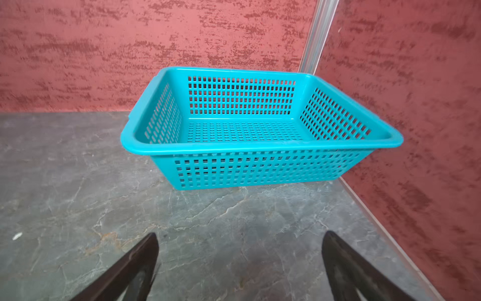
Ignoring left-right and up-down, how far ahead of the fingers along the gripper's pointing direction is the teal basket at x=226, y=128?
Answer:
30.4 centimeters
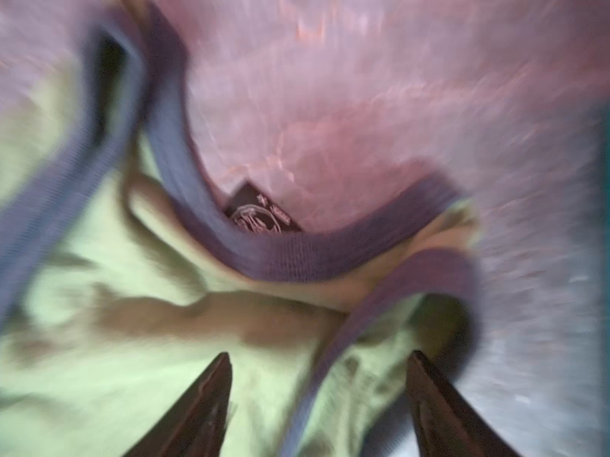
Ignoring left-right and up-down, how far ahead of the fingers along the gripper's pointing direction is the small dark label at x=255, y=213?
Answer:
5.3 centimeters
